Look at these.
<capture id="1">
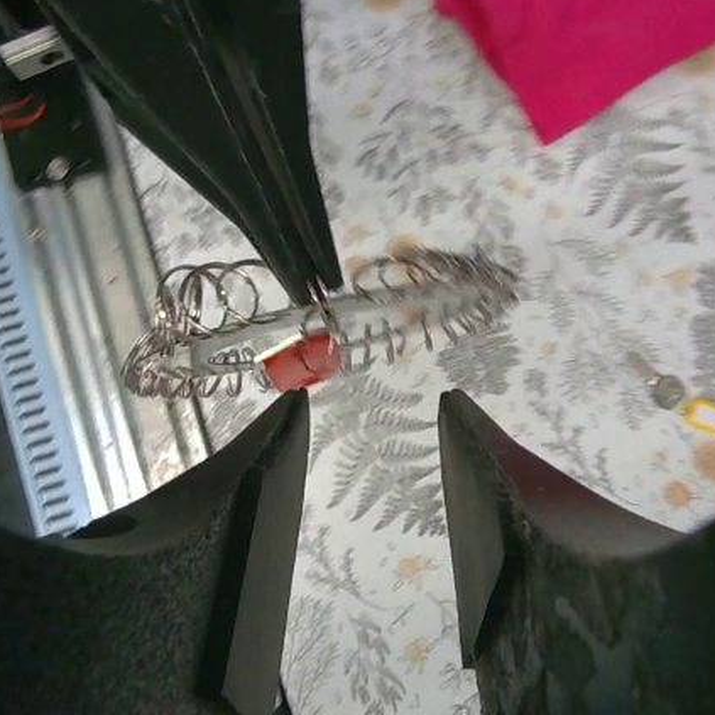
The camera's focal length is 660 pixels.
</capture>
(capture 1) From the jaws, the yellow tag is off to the right as seen in the photo.
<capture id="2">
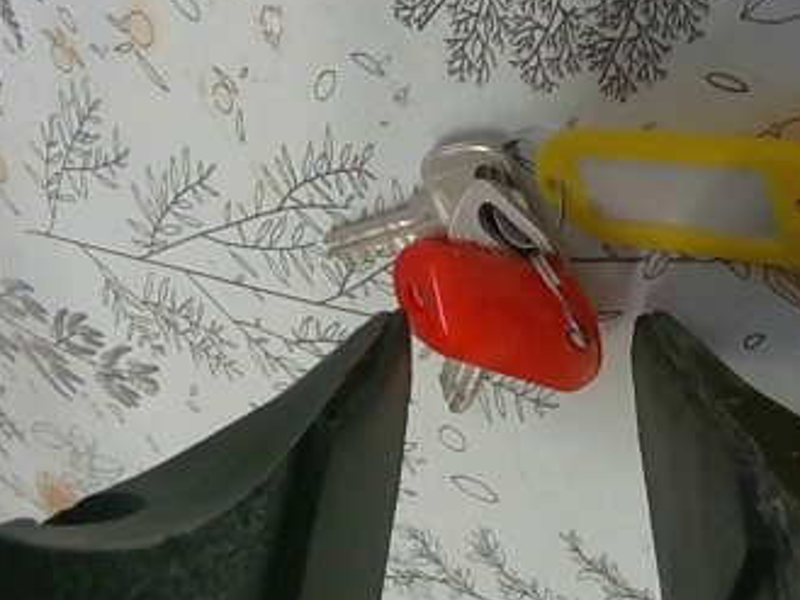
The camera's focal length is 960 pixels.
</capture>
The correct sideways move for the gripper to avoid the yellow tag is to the left.
